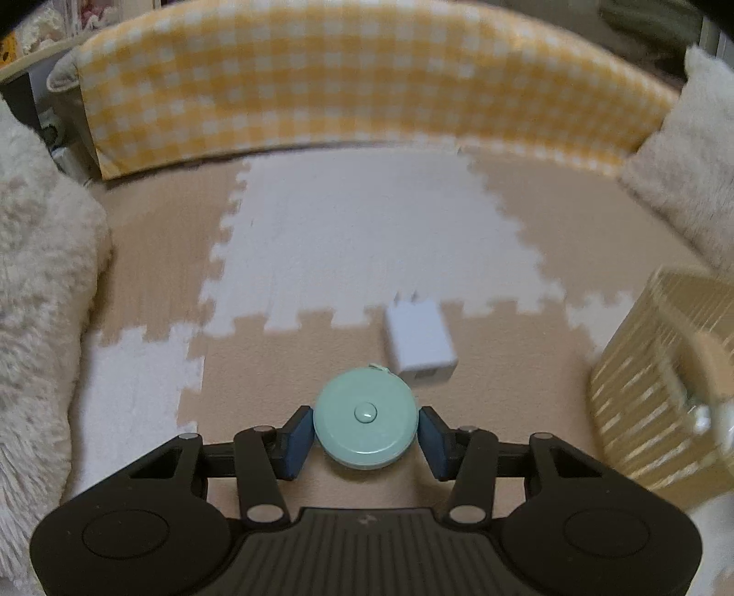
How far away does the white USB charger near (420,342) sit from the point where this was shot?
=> 20 cm
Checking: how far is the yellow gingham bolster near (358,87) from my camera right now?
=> 33 cm
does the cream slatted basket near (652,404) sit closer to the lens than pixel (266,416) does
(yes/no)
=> yes
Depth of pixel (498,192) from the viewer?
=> 35 cm
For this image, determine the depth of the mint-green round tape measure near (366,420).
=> 14 cm
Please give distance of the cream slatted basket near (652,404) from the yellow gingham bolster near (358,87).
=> 42 cm
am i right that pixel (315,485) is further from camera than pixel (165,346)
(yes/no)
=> no
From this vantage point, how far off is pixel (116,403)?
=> 18 cm
